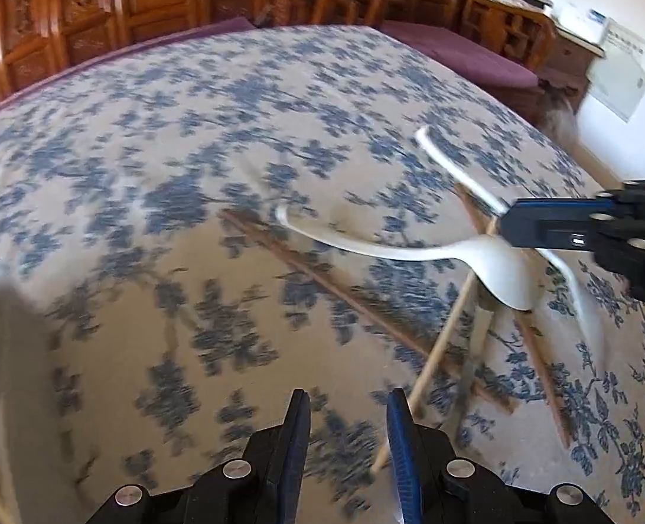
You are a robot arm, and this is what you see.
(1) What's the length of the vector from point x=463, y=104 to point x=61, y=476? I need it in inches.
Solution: 19.8 in.
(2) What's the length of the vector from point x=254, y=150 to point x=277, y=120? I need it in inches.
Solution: 2.2 in.
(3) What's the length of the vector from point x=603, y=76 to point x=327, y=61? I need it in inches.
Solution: 61.1 in.
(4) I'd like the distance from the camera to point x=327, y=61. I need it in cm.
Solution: 44.6 cm.
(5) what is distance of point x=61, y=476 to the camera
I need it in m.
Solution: 0.117 m.
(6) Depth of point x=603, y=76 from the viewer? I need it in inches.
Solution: 44.5 in.
